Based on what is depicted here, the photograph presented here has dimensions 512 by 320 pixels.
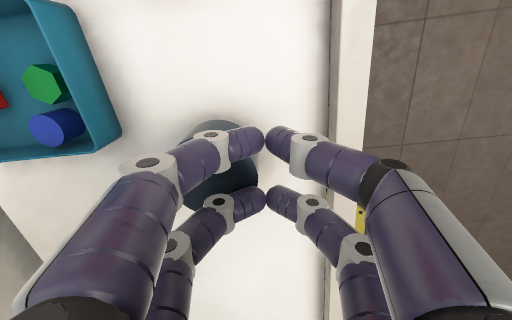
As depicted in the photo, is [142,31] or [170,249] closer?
[170,249]

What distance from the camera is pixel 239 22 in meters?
0.22

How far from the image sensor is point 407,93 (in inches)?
43.58

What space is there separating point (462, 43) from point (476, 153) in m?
0.62

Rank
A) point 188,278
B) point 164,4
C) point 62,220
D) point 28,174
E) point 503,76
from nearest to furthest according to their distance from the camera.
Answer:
point 188,278
point 164,4
point 28,174
point 62,220
point 503,76

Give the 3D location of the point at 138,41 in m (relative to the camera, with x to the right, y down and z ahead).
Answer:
(-0.123, -0.124, 0.230)

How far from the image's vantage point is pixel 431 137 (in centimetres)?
120.3

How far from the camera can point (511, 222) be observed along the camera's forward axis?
4.715 ft

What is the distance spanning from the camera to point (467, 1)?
0.94m

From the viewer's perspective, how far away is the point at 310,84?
243 millimetres

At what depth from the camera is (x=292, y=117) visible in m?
0.26

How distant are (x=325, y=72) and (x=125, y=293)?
24.6cm

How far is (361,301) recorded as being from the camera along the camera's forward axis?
0.357 feet

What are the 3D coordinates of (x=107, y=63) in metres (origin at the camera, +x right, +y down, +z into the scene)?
(-0.162, -0.105, 0.240)

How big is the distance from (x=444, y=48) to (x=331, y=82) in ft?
3.91

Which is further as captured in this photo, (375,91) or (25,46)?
(375,91)

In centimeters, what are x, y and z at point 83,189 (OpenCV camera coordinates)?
(-24.8, 4.2, 31.6)

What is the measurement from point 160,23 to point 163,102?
8.0cm

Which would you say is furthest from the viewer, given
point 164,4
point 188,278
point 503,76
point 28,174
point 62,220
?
point 503,76

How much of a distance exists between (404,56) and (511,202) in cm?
121.5

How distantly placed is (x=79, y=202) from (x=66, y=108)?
0.482 feet

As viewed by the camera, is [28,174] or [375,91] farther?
[375,91]

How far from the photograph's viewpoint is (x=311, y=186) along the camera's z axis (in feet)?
0.99
